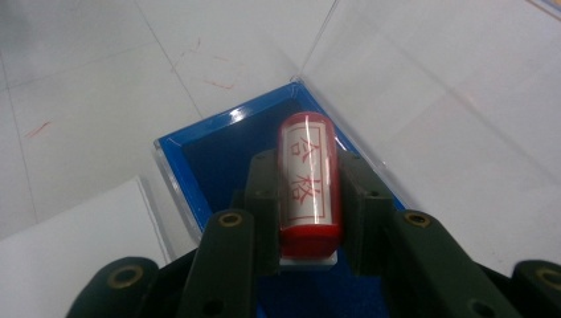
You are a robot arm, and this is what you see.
Estimate the distance from the camera to the spot at (48, 78). In m, please.

0.177

Depth of the spot at (154, 164) from the viewer in m?

0.153

Quick check: how far is the spot at (271, 239) from the spot at (553, 178) in m?

0.180

Does the spot at (352, 104) appear deeper in the image than the spot at (271, 239)? (Y/N)

Y

